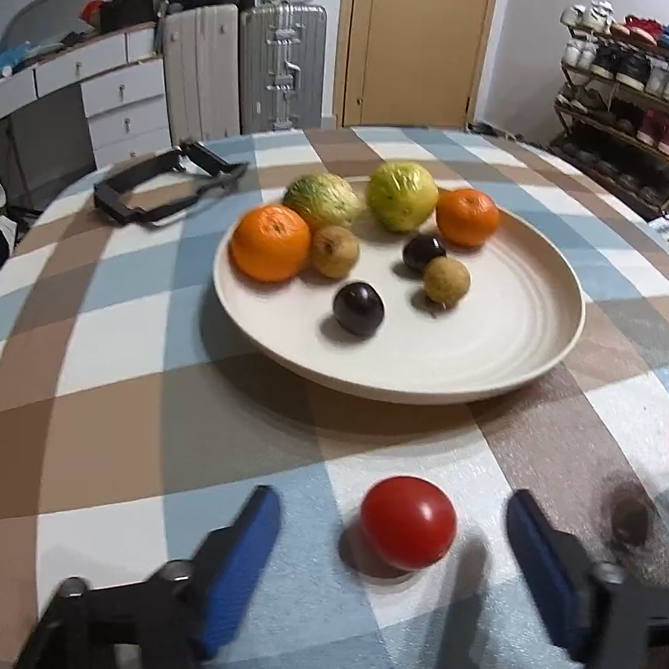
the dark plum near (x=357, y=301) width across: 0.024 m
the shoe rack depth estimate: 1.197 m
the plate near (x=520, y=318)–the orange near (x=268, y=246) distance: 0.138 m
distance from camera to the orange near (x=268, y=246): 0.177 m
